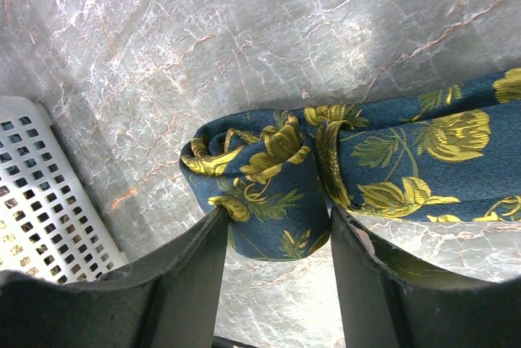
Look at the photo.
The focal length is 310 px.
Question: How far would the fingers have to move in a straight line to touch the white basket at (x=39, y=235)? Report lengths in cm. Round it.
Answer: Around 21 cm, I'd say.

